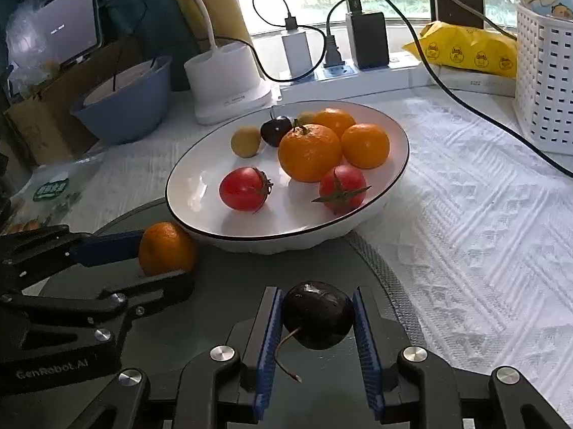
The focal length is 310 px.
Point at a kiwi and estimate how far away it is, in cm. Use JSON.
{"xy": [246, 139], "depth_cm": 25.5}
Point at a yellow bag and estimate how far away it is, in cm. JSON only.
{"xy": [468, 48], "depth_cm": 27.5}
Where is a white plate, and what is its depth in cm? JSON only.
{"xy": [291, 221], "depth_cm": 19.5}
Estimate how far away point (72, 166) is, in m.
0.366
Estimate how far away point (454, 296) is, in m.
0.146
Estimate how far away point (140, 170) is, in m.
0.306
